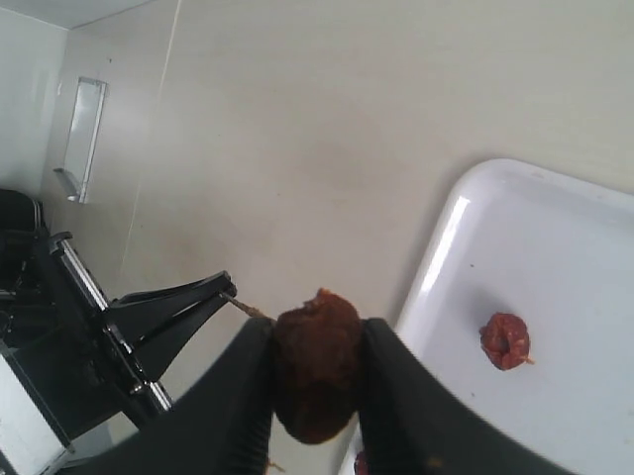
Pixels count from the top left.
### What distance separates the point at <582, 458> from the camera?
I'd estimate 9 in.

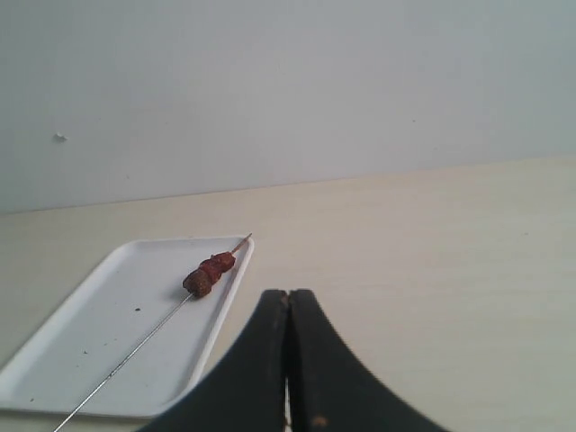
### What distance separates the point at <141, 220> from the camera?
I'd estimate 27 in.

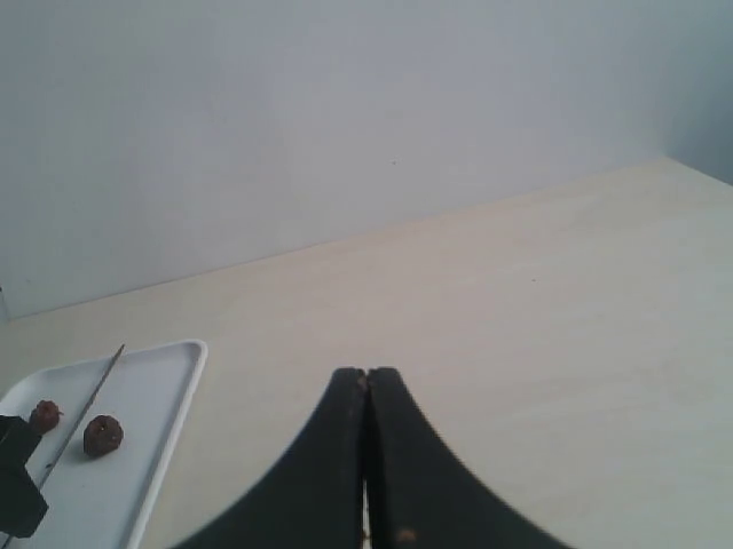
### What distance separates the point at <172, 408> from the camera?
I'd estimate 18 in.

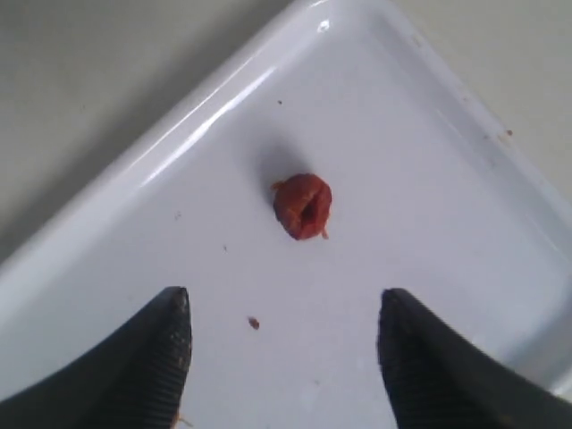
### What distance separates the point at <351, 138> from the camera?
I'd estimate 8 in.

